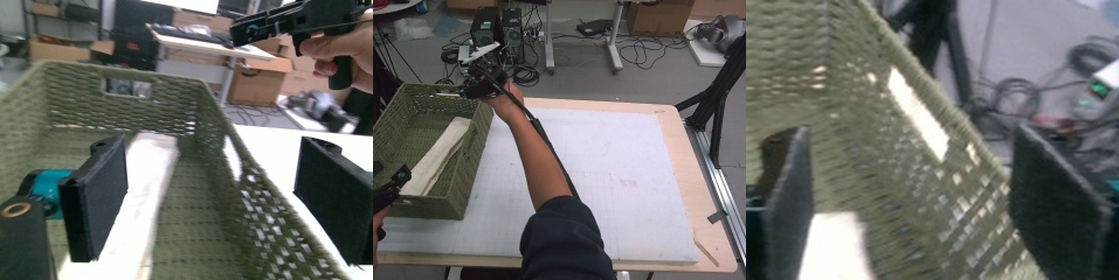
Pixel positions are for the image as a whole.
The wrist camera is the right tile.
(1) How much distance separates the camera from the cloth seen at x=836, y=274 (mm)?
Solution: 280 millimeters
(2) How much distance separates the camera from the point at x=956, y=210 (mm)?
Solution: 272 millimeters
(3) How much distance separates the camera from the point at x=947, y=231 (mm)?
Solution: 286 millimeters
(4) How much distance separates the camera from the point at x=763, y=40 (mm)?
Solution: 336 millimeters
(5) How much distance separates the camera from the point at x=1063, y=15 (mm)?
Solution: 2066 millimeters
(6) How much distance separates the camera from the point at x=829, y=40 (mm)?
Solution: 364 millimeters
